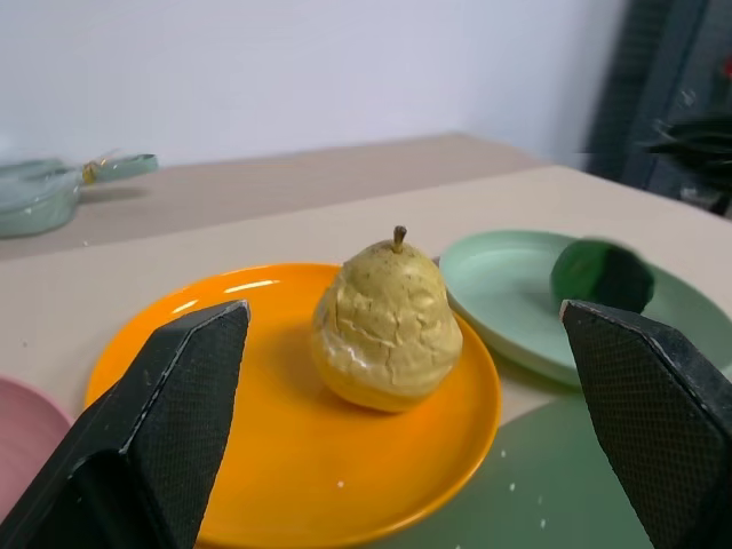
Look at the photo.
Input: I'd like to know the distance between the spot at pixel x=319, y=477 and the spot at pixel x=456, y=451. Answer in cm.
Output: 6.1 cm
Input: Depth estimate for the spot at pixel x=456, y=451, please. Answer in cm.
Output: 19.9 cm
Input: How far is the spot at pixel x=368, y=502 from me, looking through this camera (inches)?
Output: 7.1 in
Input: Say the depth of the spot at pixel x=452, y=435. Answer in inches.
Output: 8.3 in
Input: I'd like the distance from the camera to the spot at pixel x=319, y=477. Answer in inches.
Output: 7.5 in
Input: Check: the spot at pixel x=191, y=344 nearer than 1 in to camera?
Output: no
